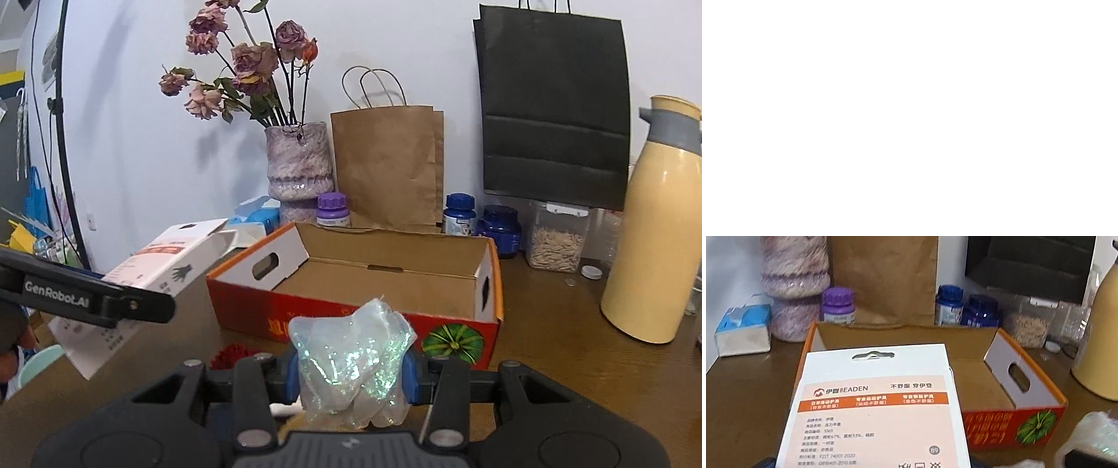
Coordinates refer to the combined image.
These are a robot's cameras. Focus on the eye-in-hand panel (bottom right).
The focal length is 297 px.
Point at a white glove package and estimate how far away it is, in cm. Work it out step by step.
Pixel: (876, 440)
Opposite edges: (779, 447), (968, 447)
Span in the image = 968 - 779 = 189 px
Physical span ≈ 9.0 cm
Depth = focal length × physical span / span in the image = 297 × 9.0 / 189 = 14.1 cm
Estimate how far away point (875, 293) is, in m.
0.545
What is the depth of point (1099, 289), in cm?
41.3
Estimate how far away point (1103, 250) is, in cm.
54.4
